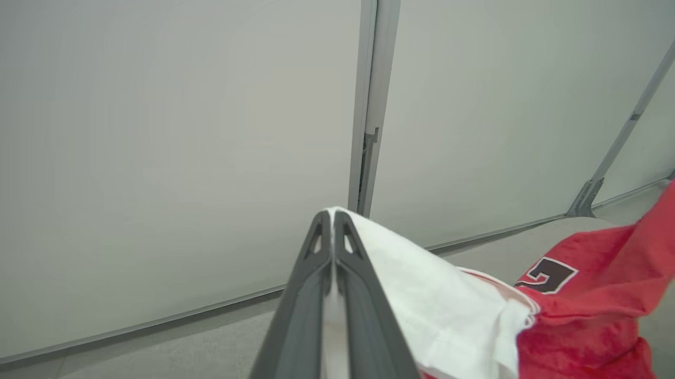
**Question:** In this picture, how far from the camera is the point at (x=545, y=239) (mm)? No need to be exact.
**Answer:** 515 mm.

